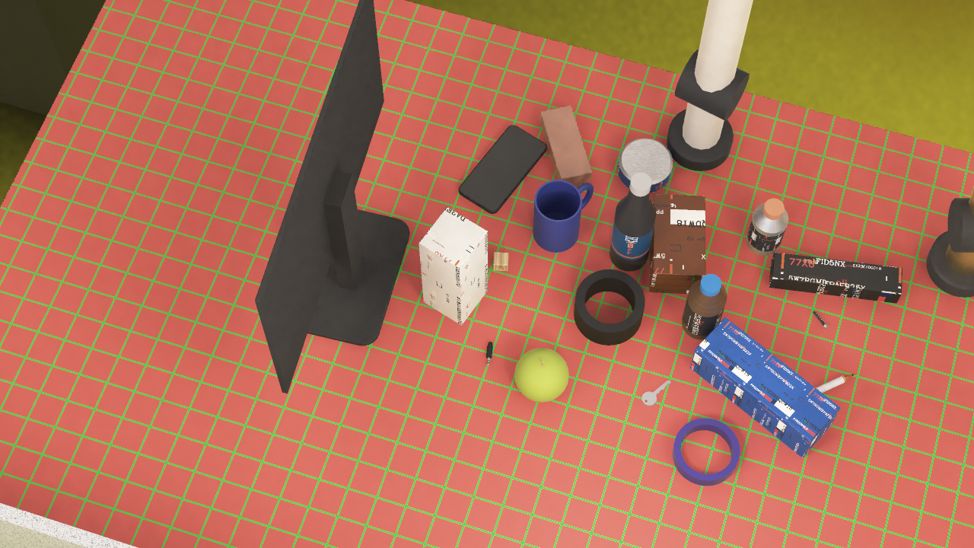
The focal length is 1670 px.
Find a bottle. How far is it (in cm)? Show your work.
Location: (704, 307)
Endpoints: (686, 302), (723, 311)
Size in pixels = √((723 - 686)² + (311 - 302)²) = 38 px
True size ≈ 5.4 cm
Depth = focal length · true size / size in pixels = 1670 · 5.4 / 38 = 237.3 cm
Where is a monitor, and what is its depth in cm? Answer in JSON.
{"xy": [334, 221], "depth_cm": 234.9}
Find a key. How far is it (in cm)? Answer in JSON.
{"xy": [652, 395], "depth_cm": 247.9}
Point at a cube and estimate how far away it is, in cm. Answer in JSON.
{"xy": [501, 261], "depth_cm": 255.4}
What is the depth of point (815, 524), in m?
2.395
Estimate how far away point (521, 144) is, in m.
2.661
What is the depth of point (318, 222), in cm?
230.9
